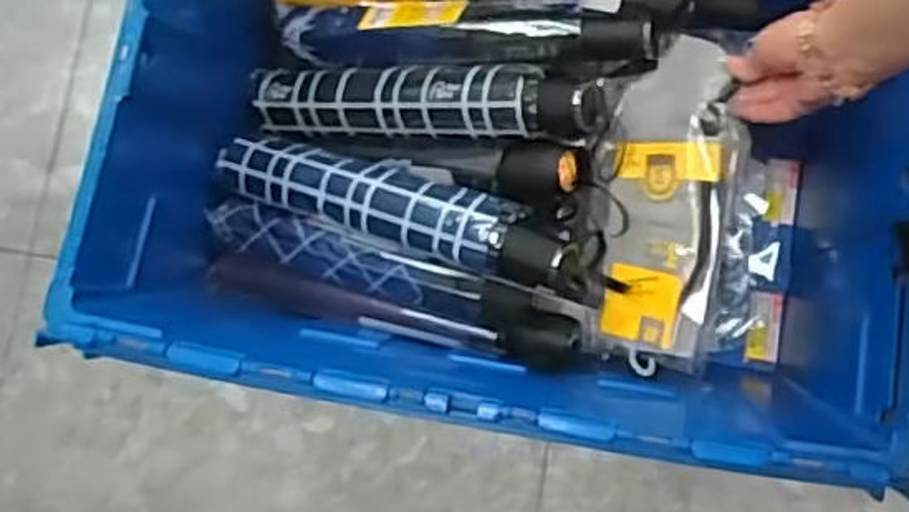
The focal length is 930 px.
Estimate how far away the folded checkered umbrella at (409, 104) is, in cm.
77.3
